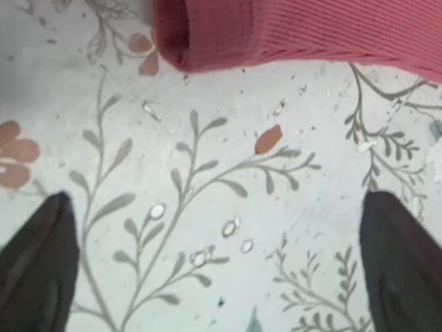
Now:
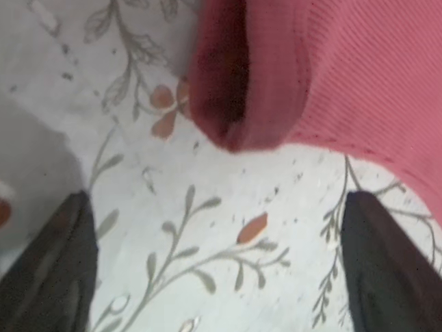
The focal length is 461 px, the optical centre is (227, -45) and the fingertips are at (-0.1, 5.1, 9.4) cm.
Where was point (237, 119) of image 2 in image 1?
[187, 46]
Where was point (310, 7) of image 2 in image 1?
out of view
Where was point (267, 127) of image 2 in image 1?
[214, 47]
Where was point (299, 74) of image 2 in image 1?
out of view
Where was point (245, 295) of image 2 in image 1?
[280, 197]
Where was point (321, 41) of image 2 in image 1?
out of view
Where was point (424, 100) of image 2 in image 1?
out of view
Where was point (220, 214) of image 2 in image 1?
[230, 131]
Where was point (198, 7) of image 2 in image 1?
out of view
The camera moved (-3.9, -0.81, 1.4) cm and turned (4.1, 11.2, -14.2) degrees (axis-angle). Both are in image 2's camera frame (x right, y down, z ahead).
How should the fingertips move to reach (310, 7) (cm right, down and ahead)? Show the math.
Match in image 1: out of view, so can't triangulate
Depth by eye ≈ 11.0 cm
Right of the camera = (x − centre x) × depth ÷ focal length = (310 − 227) × 11.0 ÷ 461 = 2.0 cm
Down from the camera = (y − centre y) × depth ÷ focal length = (7 − (-45)) × 11.0 ÷ 461 = 1.2 cm
Offset = (right, down, depth) − fingertips = (2.0, 1.2, 11.0) − (-0.1, 5.1, 9.4) = (2.1, -3.9, 1.6) cm
Would the fingertips close on that exact spot? no
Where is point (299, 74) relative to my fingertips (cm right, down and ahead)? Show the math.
Match in image 1: out of view, so can't triangulate
Depth by eye ≈ 10.9 cm
Right of the camera ≈ 1.7 cm
Down from the camera ≈ 2.6 cm
Offset = (right, down, depth) − fingertips = (1.7, 2.6, 10.9) − (-0.1, 5.1, 9.4) = (1.8, -2.5, 1.5) cm
Would the fingertips close on that exact spot? no
